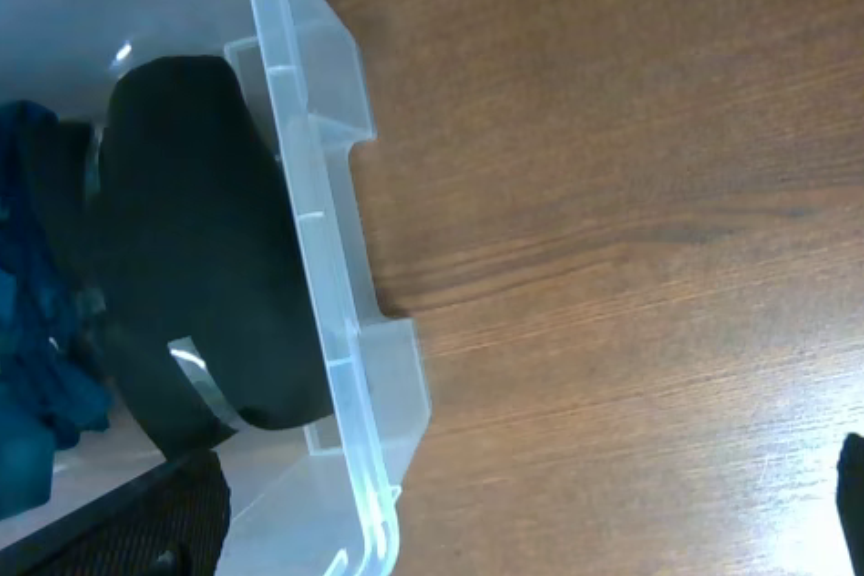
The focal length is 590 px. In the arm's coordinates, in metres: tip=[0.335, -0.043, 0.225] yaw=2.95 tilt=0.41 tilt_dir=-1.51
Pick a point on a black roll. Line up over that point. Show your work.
Black roll: at (203, 250)
Going straight down, the gripper lands at: (554, 314)
Error right in the picture ≈ -0.156 m
Error up in the picture ≈ 0.035 m
Picture right, in the arm's axes = (cos(yaw), sin(yaw)) = (cos(2.95), sin(2.95)) = (-0.982, 0.190)
Picture up, in the arm's axes = (-sin(yaw), cos(yaw)) = (-0.190, -0.982)
Move = error right × picture right + error up × picture up = -0.156 × (-0.982, 0.190) + 0.035 × (-0.190, -0.982) = (0.147, -0.064) m
Goal = tip + move = (0.335, -0.043) + (0.147, -0.064) = (0.482, -0.107) m
Length of the move = √(0.147² + (-0.064)²) = 0.160 m
Already lined up (within 0.02 m)? 0.160 ≥ 0.02, so no
